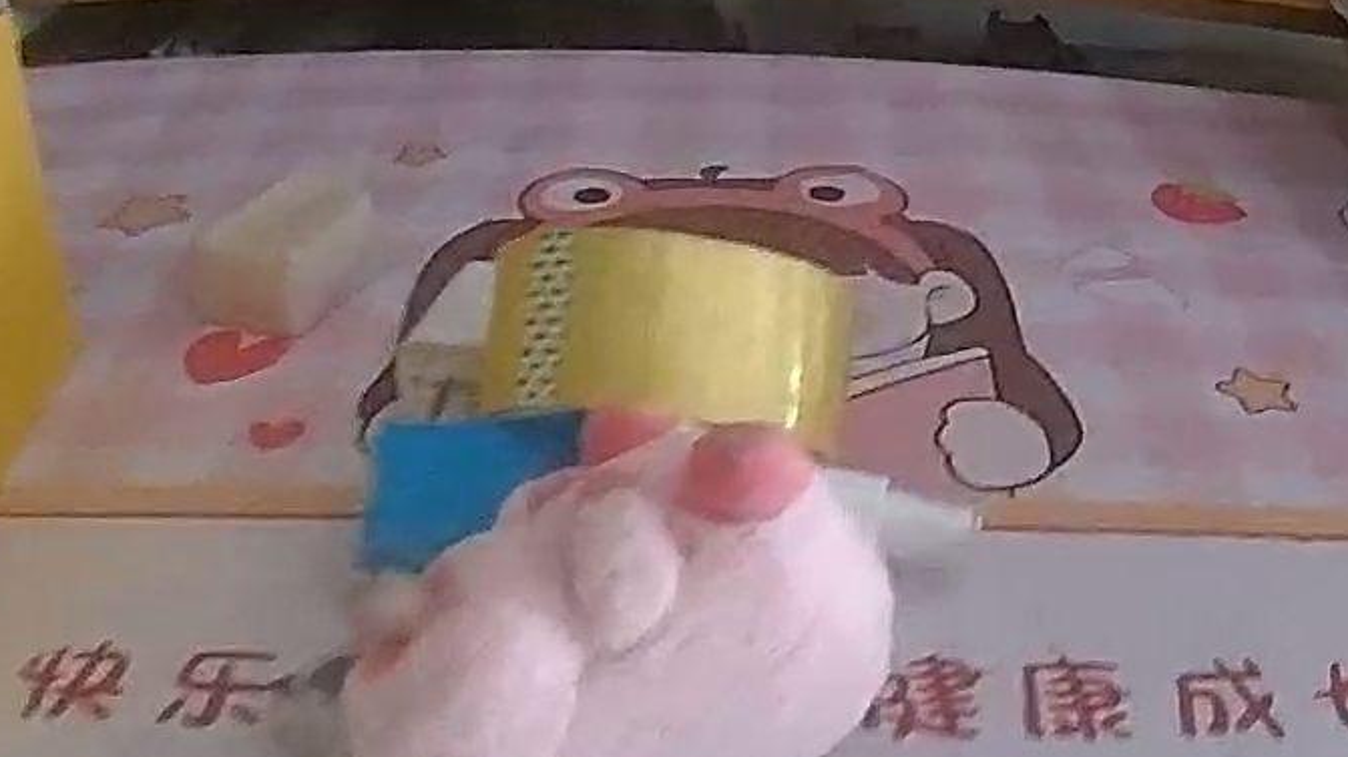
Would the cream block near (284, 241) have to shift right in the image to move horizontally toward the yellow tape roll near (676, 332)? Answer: yes
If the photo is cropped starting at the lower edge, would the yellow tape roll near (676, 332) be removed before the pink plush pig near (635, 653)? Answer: no
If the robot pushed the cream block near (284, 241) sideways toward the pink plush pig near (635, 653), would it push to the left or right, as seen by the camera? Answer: right
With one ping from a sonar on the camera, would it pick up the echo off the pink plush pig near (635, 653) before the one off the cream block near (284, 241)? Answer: yes
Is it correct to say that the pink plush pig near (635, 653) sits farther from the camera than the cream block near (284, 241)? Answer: no
